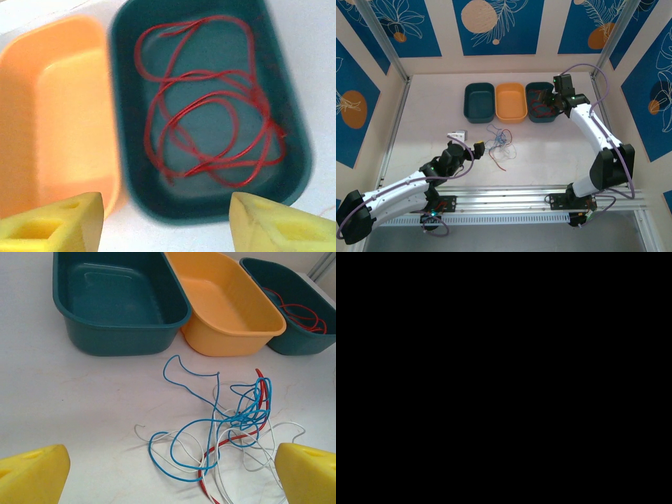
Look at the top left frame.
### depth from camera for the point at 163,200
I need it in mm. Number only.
269

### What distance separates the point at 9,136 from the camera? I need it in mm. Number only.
314

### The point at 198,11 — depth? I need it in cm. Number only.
30.4

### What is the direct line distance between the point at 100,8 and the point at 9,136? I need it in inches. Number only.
8.7

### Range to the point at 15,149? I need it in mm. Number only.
317

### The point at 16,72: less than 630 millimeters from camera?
yep

